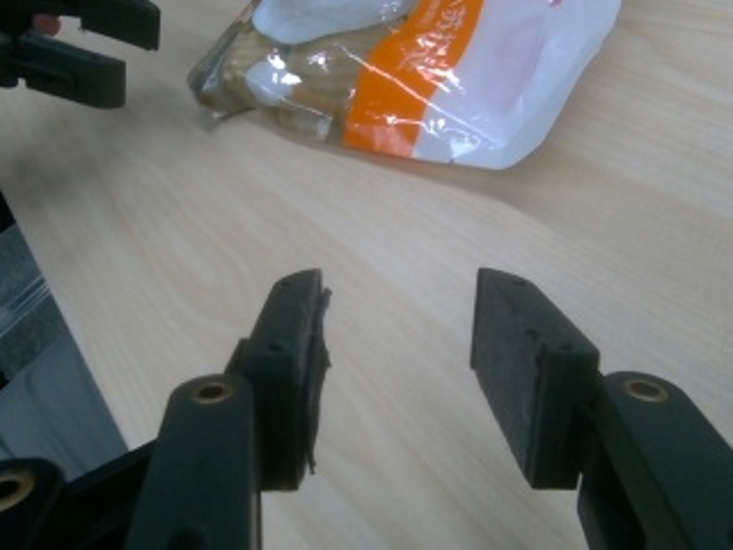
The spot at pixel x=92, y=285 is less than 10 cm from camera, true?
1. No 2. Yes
1
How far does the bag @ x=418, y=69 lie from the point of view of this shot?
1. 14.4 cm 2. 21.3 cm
2
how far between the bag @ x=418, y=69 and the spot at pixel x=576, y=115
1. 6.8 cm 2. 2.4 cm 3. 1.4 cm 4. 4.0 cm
1
